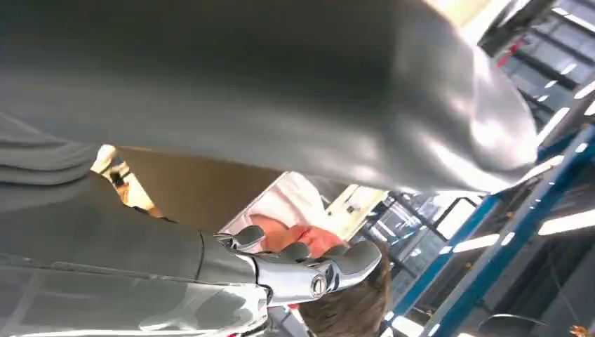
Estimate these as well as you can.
The segment joining the surface at (521,242) and the surface at (536,53) has a length of 10 ft.
The camera is separated from the surface at (536,53) by 15 ft.
From the viewpoint of this photo, the surface at (528,68) is 15 ft away.
As far as I can tell, the surface at (495,283) is 12 ft from the camera.
Depth comparison of the surface at (290,196) and the surface at (396,262): the farther is the surface at (396,262).
